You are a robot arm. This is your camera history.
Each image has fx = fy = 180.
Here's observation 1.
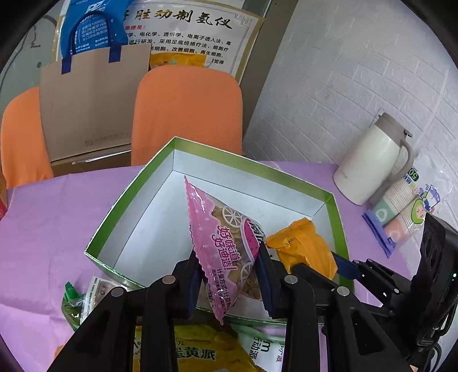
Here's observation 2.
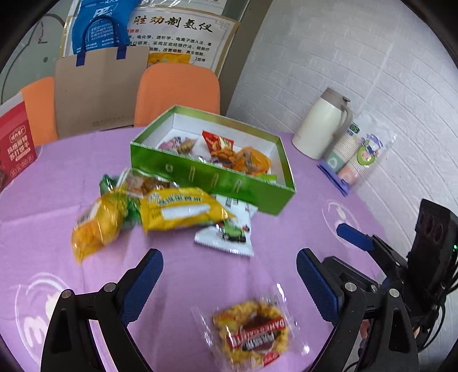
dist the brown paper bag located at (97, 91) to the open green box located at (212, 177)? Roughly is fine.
About 65 cm

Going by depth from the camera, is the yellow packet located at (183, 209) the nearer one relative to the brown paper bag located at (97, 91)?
Yep

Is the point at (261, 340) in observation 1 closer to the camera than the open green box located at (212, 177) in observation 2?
Yep

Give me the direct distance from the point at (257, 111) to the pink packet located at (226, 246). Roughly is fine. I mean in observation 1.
About 94 cm

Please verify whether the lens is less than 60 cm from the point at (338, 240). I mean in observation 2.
Yep

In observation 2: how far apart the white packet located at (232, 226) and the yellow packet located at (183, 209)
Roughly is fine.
About 7 cm

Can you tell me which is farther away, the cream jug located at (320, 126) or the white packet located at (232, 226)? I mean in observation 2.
The cream jug

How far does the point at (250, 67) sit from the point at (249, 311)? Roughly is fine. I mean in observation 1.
About 95 cm

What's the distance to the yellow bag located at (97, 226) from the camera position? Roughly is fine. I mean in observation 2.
About 13 cm

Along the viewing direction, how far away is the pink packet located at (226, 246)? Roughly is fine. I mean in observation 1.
About 10 cm

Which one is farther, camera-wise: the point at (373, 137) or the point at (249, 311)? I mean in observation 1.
The point at (373, 137)

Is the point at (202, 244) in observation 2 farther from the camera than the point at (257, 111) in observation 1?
Nope

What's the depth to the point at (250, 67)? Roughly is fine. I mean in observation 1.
About 69 cm

